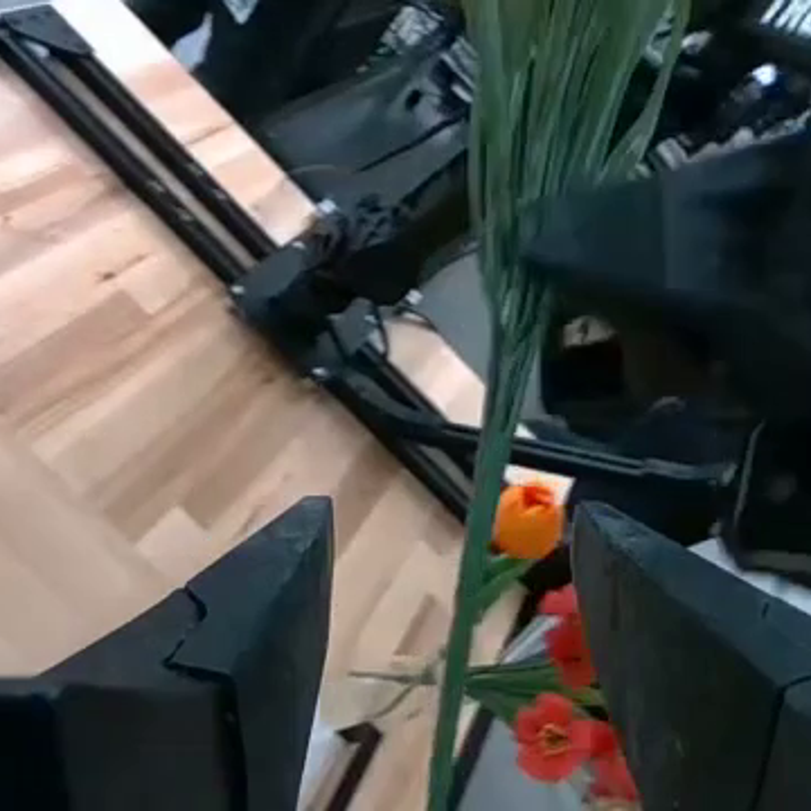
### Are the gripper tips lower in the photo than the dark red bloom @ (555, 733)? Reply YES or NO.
NO

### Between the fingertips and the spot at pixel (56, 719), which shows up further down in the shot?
the spot at pixel (56, 719)

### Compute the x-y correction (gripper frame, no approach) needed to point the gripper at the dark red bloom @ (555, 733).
6.0 centimeters right, 19.1 centimeters down

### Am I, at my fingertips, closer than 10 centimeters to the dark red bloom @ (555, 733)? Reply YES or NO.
NO

